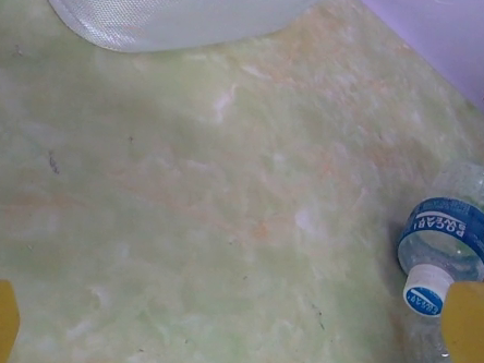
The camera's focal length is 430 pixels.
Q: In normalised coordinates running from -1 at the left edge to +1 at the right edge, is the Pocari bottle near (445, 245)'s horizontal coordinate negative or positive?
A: positive
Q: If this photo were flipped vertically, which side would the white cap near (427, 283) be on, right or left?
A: right
